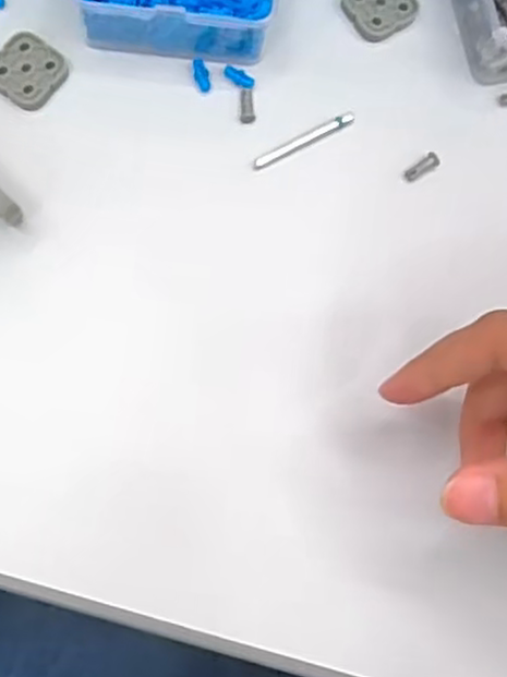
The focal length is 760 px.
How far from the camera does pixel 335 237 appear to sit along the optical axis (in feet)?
0.937

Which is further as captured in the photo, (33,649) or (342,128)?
(33,649)

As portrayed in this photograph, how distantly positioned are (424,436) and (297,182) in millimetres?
104

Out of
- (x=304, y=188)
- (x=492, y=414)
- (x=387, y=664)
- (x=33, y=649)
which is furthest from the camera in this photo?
(x=33, y=649)

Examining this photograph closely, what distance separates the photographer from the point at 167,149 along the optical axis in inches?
11.27

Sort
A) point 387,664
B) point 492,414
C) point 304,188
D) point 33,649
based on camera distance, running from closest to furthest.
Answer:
1. point 492,414
2. point 387,664
3. point 304,188
4. point 33,649

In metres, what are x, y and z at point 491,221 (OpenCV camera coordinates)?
(0.089, -0.044, 0.291)

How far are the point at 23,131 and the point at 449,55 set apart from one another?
16.8 centimetres

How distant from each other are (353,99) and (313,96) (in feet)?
0.051

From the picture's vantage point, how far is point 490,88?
0.990ft

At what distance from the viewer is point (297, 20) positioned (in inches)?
11.72

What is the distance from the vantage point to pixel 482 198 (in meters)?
0.292

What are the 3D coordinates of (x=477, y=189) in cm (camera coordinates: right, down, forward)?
(8.4, -5.6, 29.2)

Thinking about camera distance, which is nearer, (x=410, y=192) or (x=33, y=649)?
(x=410, y=192)

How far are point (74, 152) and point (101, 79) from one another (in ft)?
0.102

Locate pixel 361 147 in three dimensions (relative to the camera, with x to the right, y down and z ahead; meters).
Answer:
(0.041, -0.073, 0.291)

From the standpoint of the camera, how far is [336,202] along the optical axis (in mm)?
288

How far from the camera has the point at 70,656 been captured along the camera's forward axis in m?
0.363

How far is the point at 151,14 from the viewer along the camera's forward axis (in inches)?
10.55

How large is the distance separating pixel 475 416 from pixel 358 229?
8.7 centimetres

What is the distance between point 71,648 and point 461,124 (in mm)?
295

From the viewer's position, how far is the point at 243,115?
289 mm

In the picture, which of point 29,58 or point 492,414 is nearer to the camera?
point 492,414
